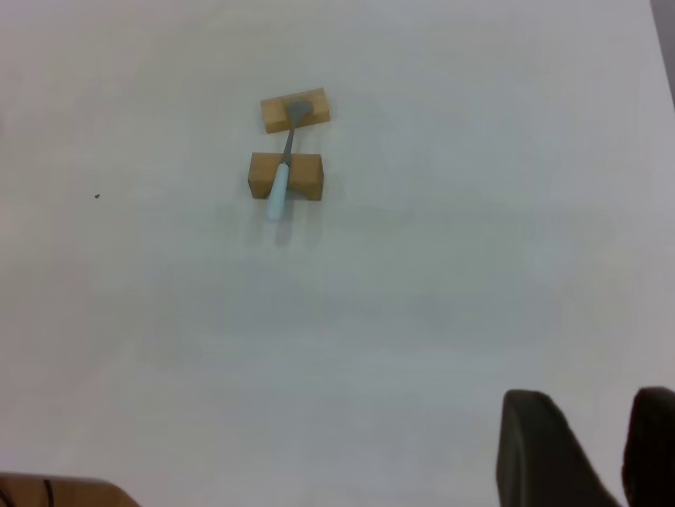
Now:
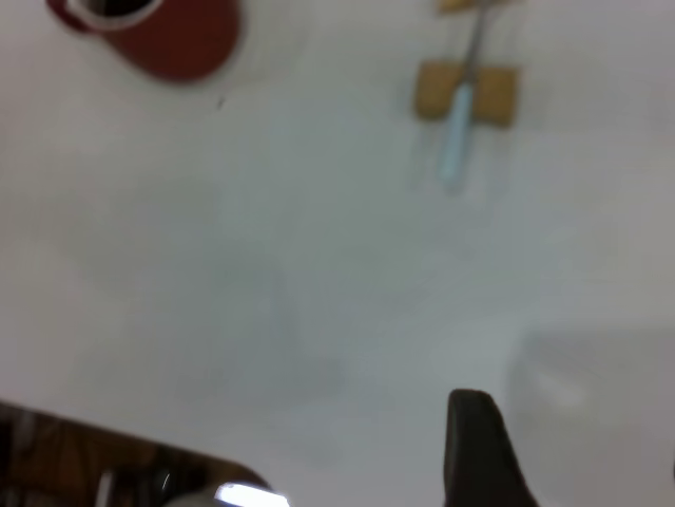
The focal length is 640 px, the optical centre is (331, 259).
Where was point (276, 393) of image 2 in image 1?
[136, 410]
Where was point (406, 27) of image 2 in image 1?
[242, 141]
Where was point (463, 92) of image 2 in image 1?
[282, 167]
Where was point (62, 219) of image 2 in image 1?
out of view
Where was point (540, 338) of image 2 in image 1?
[352, 338]
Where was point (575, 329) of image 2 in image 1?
[376, 328]
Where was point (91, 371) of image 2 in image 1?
out of view
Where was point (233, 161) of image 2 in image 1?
[104, 233]
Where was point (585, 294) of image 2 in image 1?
[382, 303]
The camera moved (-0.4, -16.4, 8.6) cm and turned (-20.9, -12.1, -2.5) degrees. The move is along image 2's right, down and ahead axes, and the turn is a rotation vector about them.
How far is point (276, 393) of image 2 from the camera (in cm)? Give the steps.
In image 1: (136, 410)
Lens distortion: small
Without the rotation = (136, 410) rotated by (20.9, 12.1, 2.5) degrees = (279, 166)
Parallax in y = 166 - 393 = -227 px
Pixels from centre = 166 - 259 = -93 px
Depth = (focal length * move down - pixels from centre * move ahead) / parallax = (640 * (-16.4) - (-93) * 8.6) / (-227) = (-10496 - (-799.8)) / (-227) = -9696.2 / (-227) = 42.7 cm
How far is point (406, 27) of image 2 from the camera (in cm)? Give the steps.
In image 1: (242, 141)
Lens distortion: small
Without the rotation = (242, 141) rotated by (20.9, 12.1, 2.5) degrees = (388, -131)
Parallax in y = -131 - 27 = -158 px
Pixels from centre = -131 - 259 = -390 px
Depth = (focal length * move down - pixels from centre * move ahead) / parallax = (640 * (-16.4) - (-390) * 8.6) / (-158) = (-10496 - (-3354)) / (-158) = -7142 / (-158) = 45.2 cm
